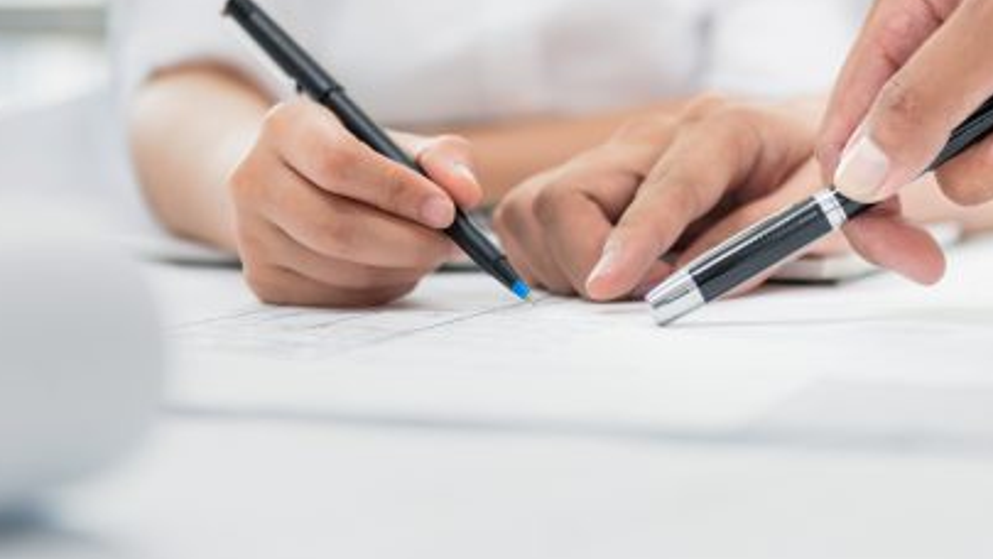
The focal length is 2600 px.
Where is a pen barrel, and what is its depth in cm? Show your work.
Location: (398, 155)
Endpoints: (332, 94), (513, 283)
Size in pixels = √((513 − 332)² + (283 − 94)²) = 262 px
Real size ≈ 8.9 cm
Depth = focal length × real size ÷ size in pixels = 2600 × 8.9 ÷ 262 = 88.3 cm
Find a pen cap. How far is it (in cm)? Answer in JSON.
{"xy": [280, 47], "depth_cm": 94.3}
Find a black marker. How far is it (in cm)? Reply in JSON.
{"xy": [812, 221], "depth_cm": 84.9}
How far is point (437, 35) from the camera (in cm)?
126.2
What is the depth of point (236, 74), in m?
1.17
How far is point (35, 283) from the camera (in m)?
0.59
